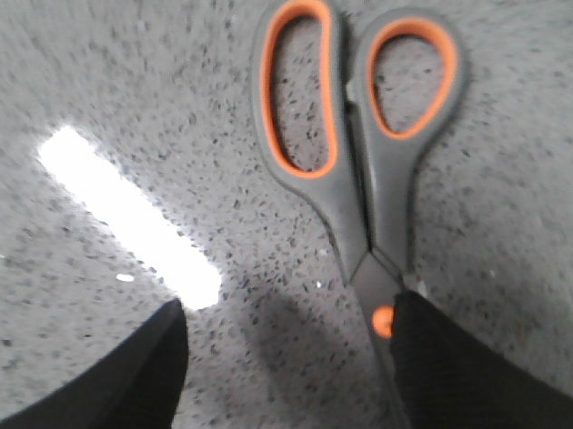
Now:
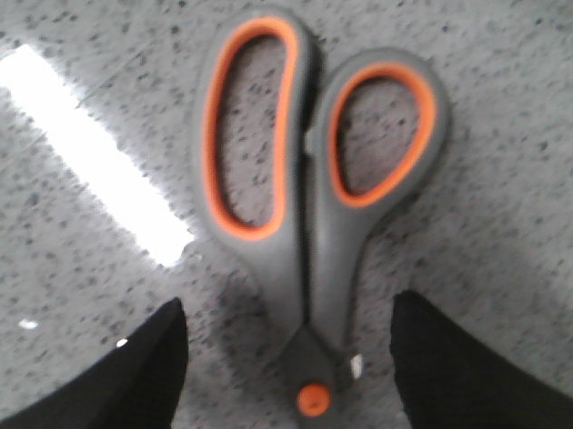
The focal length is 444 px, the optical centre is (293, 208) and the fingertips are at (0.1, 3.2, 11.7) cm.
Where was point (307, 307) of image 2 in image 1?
[370, 235]
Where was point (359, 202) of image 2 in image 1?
[402, 136]
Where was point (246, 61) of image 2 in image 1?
[288, 39]
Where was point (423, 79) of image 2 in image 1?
[440, 28]
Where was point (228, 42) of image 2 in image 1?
[274, 21]
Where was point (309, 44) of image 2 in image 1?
[339, 17]
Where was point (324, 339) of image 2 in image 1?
[389, 264]
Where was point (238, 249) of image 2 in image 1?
[302, 188]
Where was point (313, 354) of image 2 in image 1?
[381, 278]
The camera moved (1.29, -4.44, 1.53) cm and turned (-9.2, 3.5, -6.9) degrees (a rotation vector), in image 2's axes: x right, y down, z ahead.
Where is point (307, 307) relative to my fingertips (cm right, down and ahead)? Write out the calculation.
Same point in image 1: (370, 235)
Lens distortion: small
With the camera's turn undone = (370, 235) rotated by (9.2, -3.5, 6.9) degrees = (343, 171)
Shift in y = 171 - 307 = -136 px
Pixels from centre = 171 - 208 = -37 px
Depth = (focal length × move down - pixels from centre × move ahead) / shift = (444 × (-4.44) - (-37) × 1.53) / (-136) = (-1971.36 - (-56.61)) / (-136) = -1914.75 / (-136) = 14.1 cm
Right of the camera = (x - centre x) × depth / focal length = (307 - 293) × 14.1 / 444 = 0.4 cm
Down from the camera = (y - centre y) × depth / focal length = (307 - 208) × 14.1 / 444 = 3.1 cm
Offset = (right, down, depth) - fingertips = (0.4, 3.1, 14.1) - (0.1, 3.2, 11.7) = (0.3, -0.1, 2.4) cm
Between the fingers? no
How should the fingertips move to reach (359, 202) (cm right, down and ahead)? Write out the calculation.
Same point in image 1: (402, 136)
Lens distortion: small
With the camera's turn undone = (402, 136) rotated by (9.2, -3.5, 6.9) degrees = (390, 75)
Shift in y = 75 - 202 = -127 px
Pixels from centre = 75 - 208 = -133 px
Depth = (focal length × move down - pixels from centre × move ahead) / shift = (444 × (-4.44) - (-133) × 1.53) / (-127) = (-1971.36 - (-203.49)) / (-127) = -1767.87 / (-127) = 13.9 cm
Right of the camera = (x - centre x) × depth / focal length = (359 - 293) × 13.9 / 444 = 2.1 cm
Down from the camera = (y - centre y) × depth / focal length = (202 - 208) × 13.9 / 444 = -0.2 cm
Offset = (right, down, depth) - fingertips = (2.1, -0.2, 13.9) - (0.1, 3.2, 11.7) = (2.0, -3.4, 2.2) cm
Between the fingers? no
